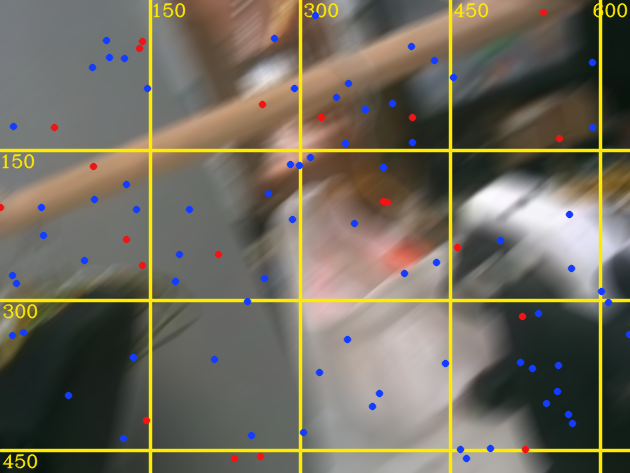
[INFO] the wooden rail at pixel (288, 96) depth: 12 inches
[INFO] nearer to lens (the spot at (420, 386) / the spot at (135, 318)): the spot at (135, 318)
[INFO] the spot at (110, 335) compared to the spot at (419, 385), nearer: the spot at (110, 335)
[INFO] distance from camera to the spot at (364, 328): 13 inches
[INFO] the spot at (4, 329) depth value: 13 inches
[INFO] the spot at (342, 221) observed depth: 15 inches
